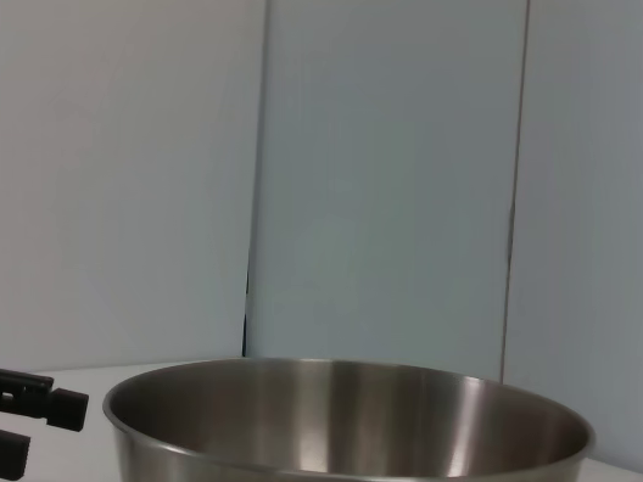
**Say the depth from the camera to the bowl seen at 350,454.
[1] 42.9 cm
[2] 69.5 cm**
1

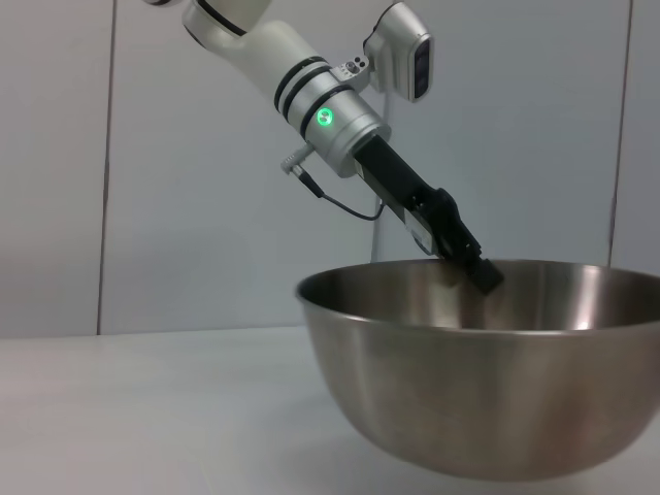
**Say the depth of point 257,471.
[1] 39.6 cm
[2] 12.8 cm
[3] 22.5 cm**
1

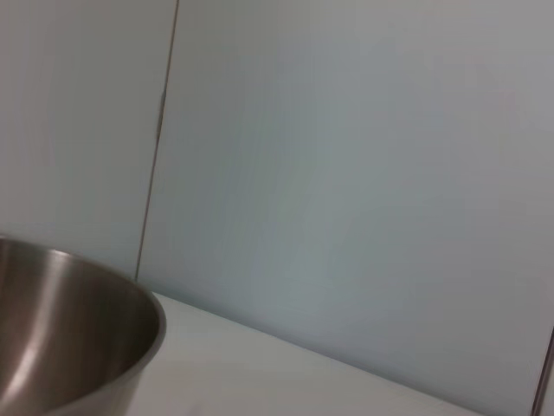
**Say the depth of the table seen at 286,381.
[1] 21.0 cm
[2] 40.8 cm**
2

